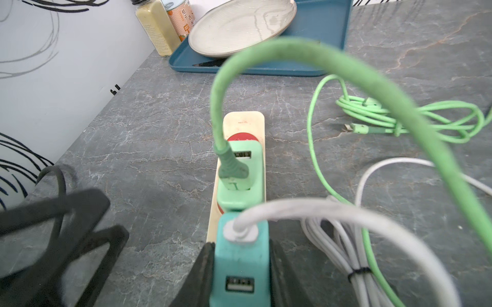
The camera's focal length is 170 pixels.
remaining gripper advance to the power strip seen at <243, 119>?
Approx. 11.8 cm.
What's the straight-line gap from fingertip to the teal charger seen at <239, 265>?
The gap is 2.1 cm.
